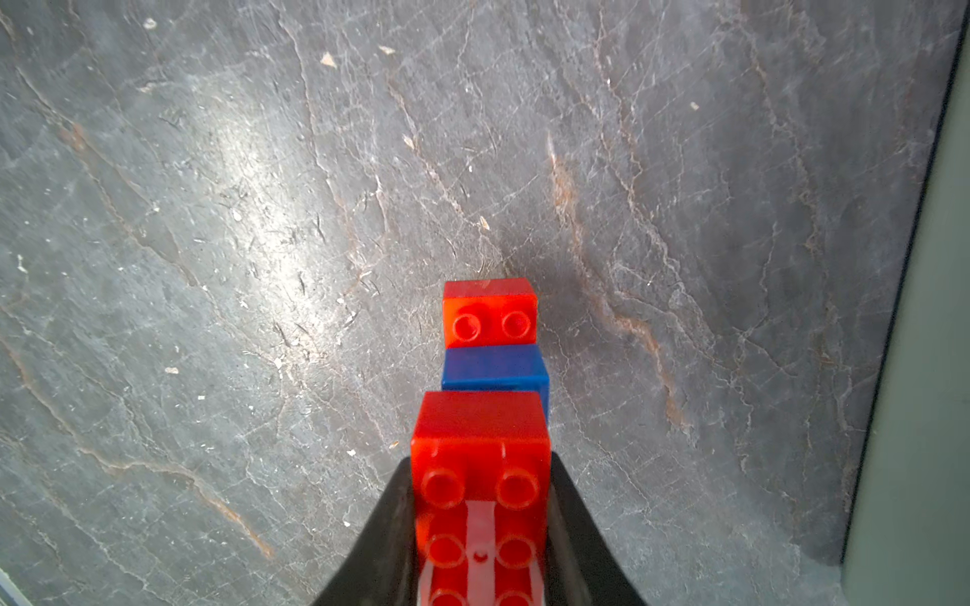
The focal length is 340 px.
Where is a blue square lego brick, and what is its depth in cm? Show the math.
Position in the image: (503, 367)
Edge pixels: (442, 378), (548, 382)
Size in the image = √((548 − 442)² + (382 − 378)²) = 106 px
True size ≈ 3.2 cm
Depth = focal length × true size ÷ size in the image = 340 × 3.2 ÷ 106 = 10.3 cm
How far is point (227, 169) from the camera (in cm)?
14.8
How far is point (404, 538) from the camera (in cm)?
7.3
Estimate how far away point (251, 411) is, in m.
0.19
